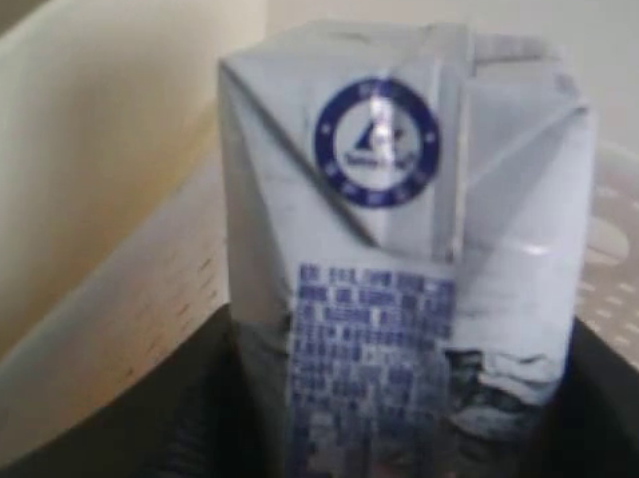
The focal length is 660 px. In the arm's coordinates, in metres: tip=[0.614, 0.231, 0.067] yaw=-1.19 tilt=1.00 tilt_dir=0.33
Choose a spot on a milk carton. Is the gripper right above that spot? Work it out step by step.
Milk carton: at (407, 274)
Going straight down, the gripper lands at: (397, 352)
Offset right in the picture: about -0.005 m
Offset up in the picture: about -0.009 m (measured parallel to the ground, though from here the point appears above the landing spot)
Picture right, in the arm's axes = (cos(yaw), sin(yaw)) = (cos(-1.19), sin(-1.19)) = (0.372, -0.928)
Picture up, in the arm's axes = (-sin(yaw), cos(yaw)) = (0.928, 0.372)
Move = offset right * picture right + offset up * picture up = -0.005 * (0.372, -0.928) + (-0.009) * (0.928, 0.372) = (-0.010, 0.001) m
Target = tip + move = (0.614, 0.231) + (-0.010, 0.001) = (0.604, 0.232) m
Distance to move = sqrt((-0.010)^2 + 0.001^2) = 0.010 m
Lined up (within 0.02 m)? 0.010 < 0.02, so yes
